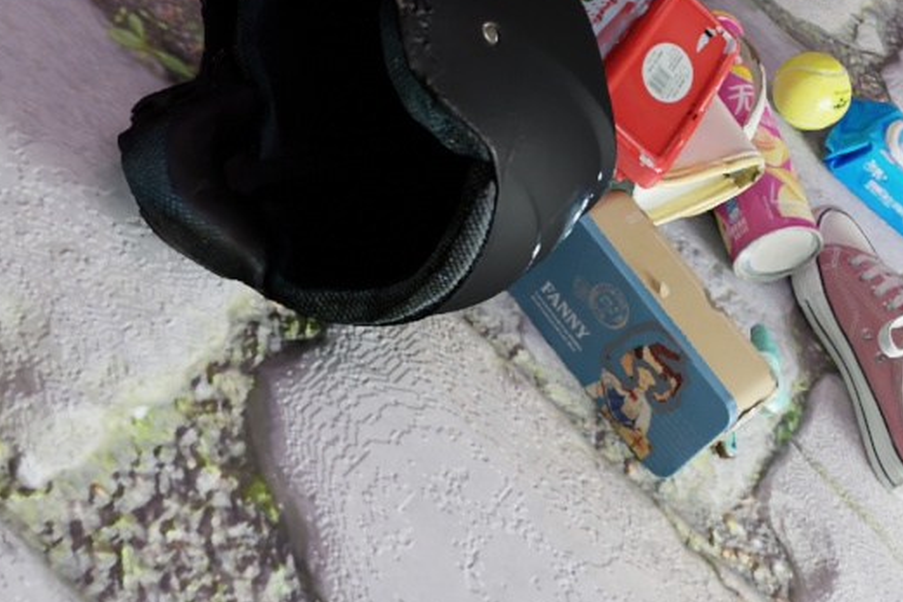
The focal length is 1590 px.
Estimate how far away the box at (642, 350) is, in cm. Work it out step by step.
Opposite edges: (562, 239), (724, 436)
Physical size ≈ 15.9 cm
Apparent size = √((724 - 562)² + (436 - 239)²) = 255 px
Depth = focal length × physical size / apparent size = 1590 × 15.9 / 255 = 99.1 cm
